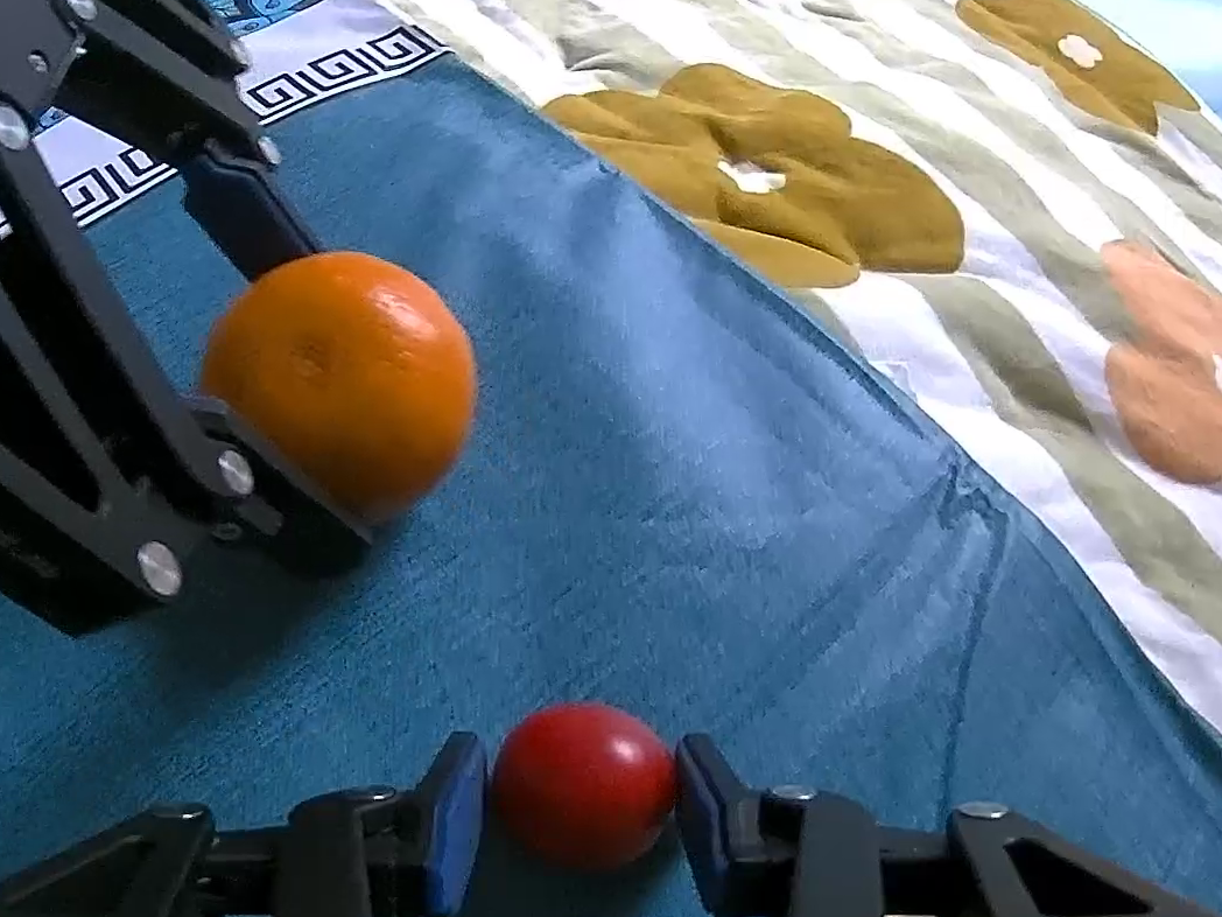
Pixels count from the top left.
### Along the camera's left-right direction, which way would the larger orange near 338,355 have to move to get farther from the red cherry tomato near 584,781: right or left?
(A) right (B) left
B

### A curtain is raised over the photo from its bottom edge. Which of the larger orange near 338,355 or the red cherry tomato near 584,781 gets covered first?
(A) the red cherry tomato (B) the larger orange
A

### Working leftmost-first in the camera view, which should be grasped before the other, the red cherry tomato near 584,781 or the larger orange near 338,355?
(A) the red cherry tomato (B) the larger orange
B

